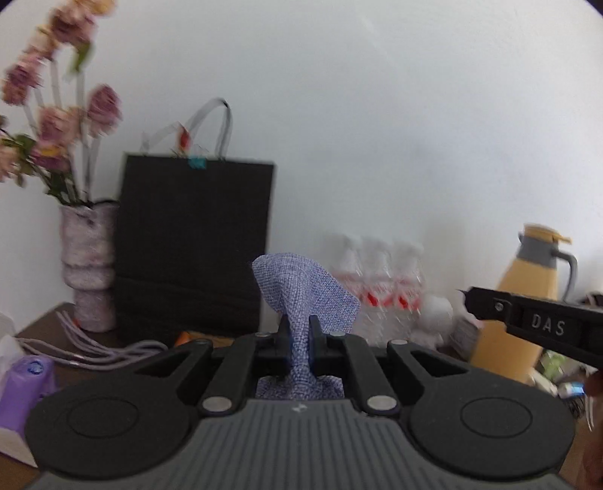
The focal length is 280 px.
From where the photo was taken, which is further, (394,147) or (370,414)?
(394,147)

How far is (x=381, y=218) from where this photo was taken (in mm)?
507

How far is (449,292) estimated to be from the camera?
1.828 ft

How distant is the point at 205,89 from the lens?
0.431 m

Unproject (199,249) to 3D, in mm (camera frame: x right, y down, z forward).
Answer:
(-145, -3, 389)

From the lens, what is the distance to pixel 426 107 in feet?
1.530

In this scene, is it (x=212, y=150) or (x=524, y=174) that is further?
(x=524, y=174)

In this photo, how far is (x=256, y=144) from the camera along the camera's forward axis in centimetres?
46.2

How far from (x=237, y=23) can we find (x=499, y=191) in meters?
0.663

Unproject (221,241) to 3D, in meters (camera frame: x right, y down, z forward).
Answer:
(-0.111, -0.016, 0.387)

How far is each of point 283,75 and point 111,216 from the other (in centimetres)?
38.9

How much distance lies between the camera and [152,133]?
438 mm

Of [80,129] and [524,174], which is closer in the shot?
[80,129]

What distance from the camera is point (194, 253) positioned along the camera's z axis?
39.0 centimetres

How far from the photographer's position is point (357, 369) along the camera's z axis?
7.5 centimetres

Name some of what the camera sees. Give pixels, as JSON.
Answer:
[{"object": "blue woven cloth", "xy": [305, 290]}, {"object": "loose grey cable", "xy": [94, 348]}, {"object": "purple tissue pack", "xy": [26, 380]}]

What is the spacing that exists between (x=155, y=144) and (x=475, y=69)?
0.686 m

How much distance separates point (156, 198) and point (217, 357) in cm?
35.8
